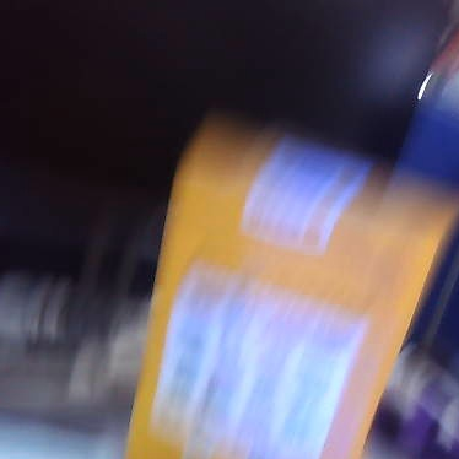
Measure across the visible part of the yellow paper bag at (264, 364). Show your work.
True size ≈ 15.1 cm
Endpoints: (150, 324), (375, 404)
Size in the image = √((375 − 150)² + (404 − 324)²) = 239 px
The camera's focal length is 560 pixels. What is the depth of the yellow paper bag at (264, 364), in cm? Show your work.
Depth = focal length × true size ÷ size in the image = 560 × 15.1 ÷ 239 = 35.4 cm
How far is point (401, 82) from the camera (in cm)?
67.7
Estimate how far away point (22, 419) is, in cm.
50.9
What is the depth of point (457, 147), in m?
0.95
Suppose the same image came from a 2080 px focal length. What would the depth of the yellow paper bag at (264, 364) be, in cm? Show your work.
Depth = focal length × true size ÷ size in the image = 2080 × 15.1 ÷ 239 = 131.4 cm
